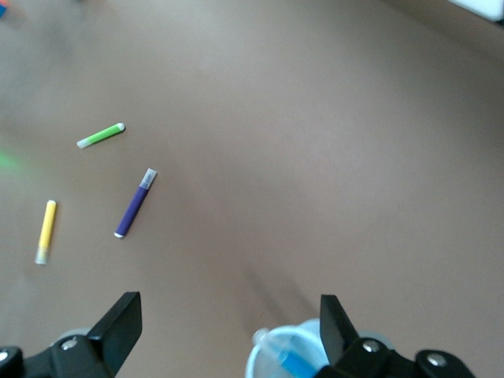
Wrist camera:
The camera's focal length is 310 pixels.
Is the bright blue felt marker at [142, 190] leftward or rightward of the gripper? left
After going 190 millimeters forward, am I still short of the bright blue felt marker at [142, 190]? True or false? True
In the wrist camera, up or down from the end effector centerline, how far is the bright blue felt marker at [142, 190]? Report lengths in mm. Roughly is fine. up: 16
